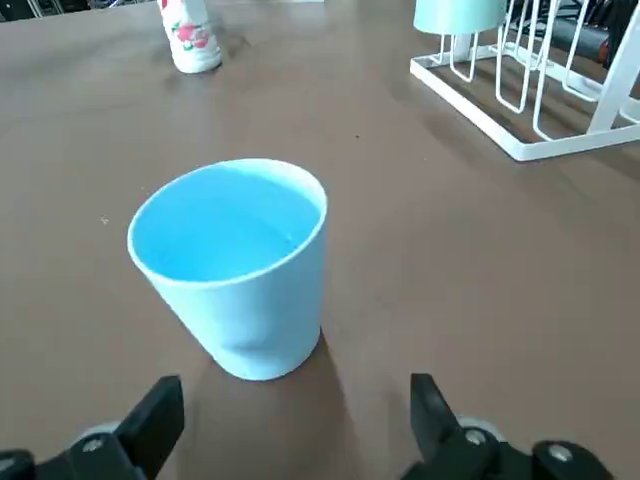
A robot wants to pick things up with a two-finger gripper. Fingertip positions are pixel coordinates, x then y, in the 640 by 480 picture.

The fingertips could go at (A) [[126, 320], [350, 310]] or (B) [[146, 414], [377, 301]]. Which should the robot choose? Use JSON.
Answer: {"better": "A", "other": "slips"}

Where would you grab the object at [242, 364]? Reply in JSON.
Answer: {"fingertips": [[138, 295], [340, 233]]}

